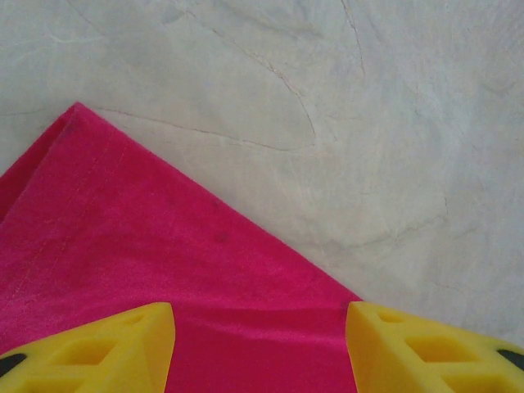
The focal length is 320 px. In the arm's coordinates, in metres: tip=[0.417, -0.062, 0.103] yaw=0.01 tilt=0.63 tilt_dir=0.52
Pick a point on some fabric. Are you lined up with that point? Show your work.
Fabric: at (108, 232)
Where the gripper would land if lowered straight down: (174, 248)
Offset right in the picture: about -0.029 m
Offset up in the picture: about 0.012 m
Picture right, in the arm's axes = (cos(yaw), sin(yaw)) = (cos(0.01), sin(0.01)) = (1.000, 0.010)
Picture up, in the arm's axes = (-sin(yaw), cos(yaw)) = (-0.010, 1.000)
Move = offset right * picture right + offset up * picture up = -0.029 * (1.000, 0.010) + 0.012 * (-0.010, 1.000) = (-0.029, 0.012) m
Goal = tip + move = (0.417, -0.062) + (-0.029, 0.012) = (0.388, -0.050) m
Length of the move = sqrt((-0.029)^2 + 0.012^2) = 0.031 m
Lined up (within 0.02 m)? 0.031 >= 0.02, so no
